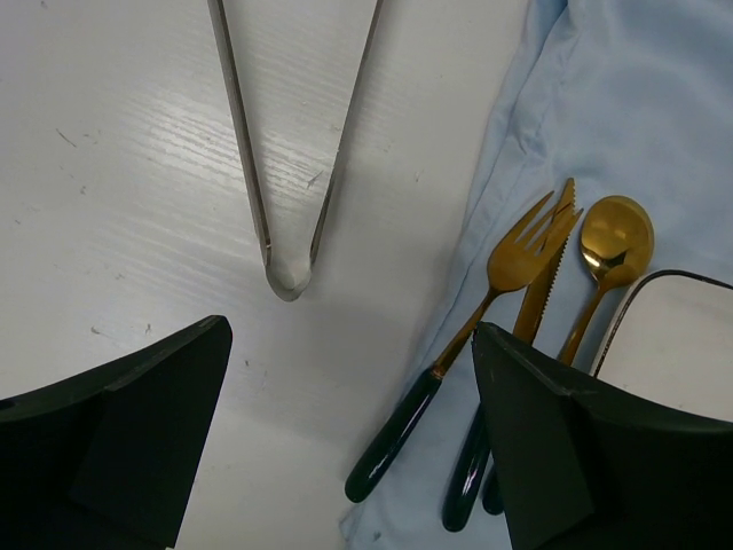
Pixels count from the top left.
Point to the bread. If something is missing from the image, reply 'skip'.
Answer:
skip
